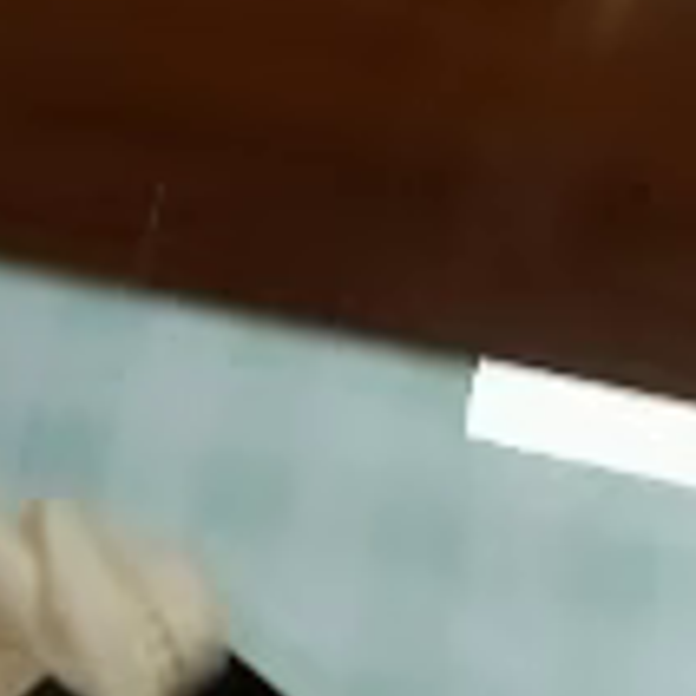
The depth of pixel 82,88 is 619 millimeters.
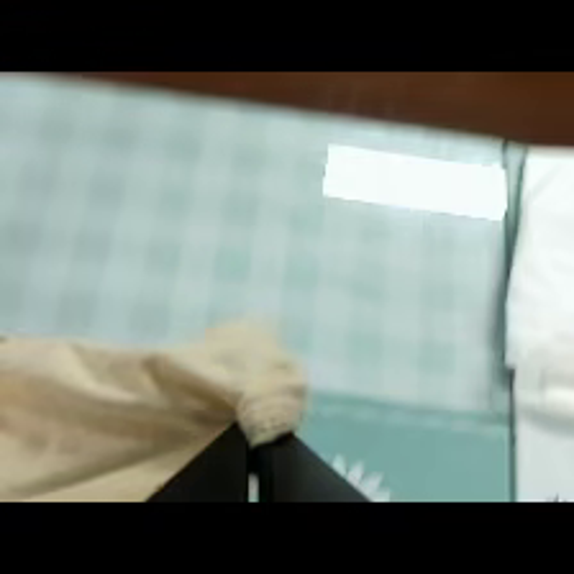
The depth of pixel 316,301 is 658 millimeters.
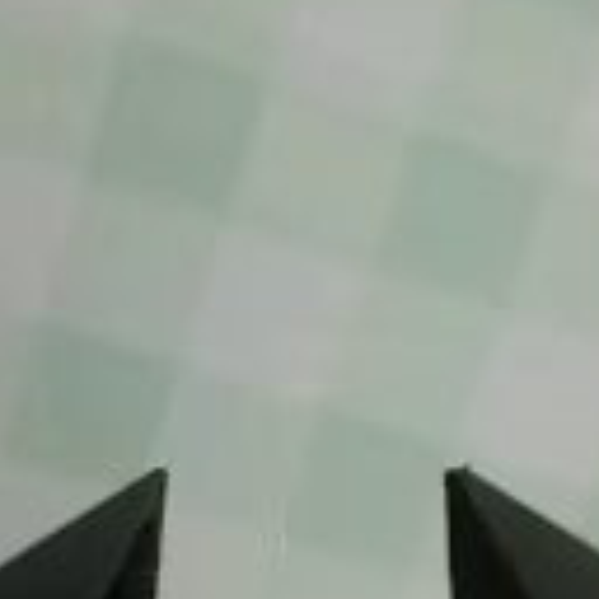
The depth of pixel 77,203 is 289 millimeters.
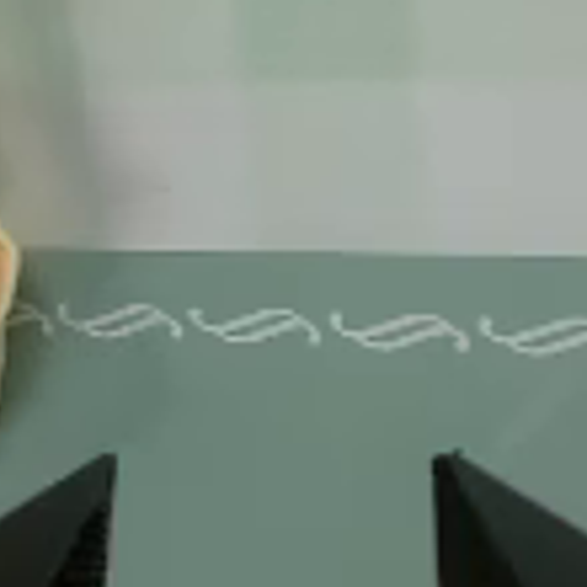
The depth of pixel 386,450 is 307 millimeters.
